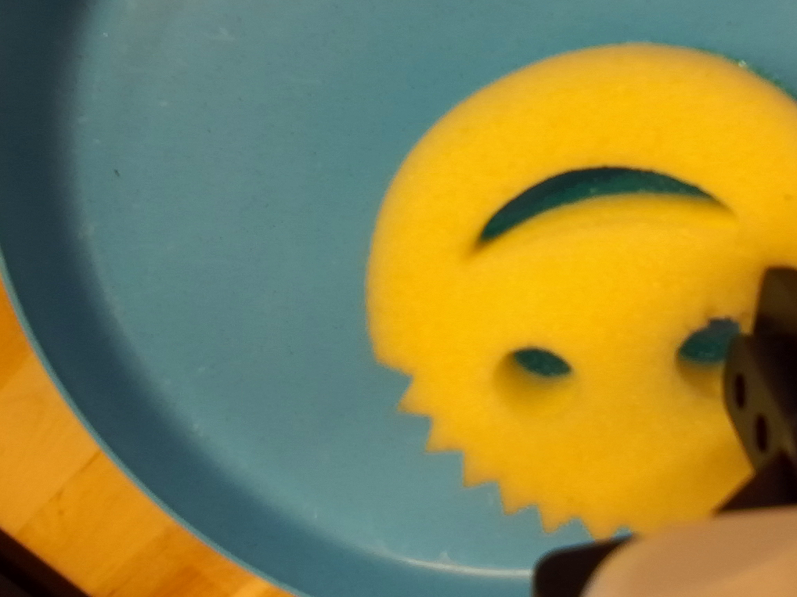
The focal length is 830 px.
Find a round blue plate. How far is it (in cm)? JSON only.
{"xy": [225, 65], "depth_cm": 20.8}
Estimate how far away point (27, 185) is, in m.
0.218
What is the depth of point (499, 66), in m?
0.198
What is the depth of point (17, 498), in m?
0.295
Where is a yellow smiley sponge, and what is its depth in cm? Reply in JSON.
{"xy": [539, 314], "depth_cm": 16.4}
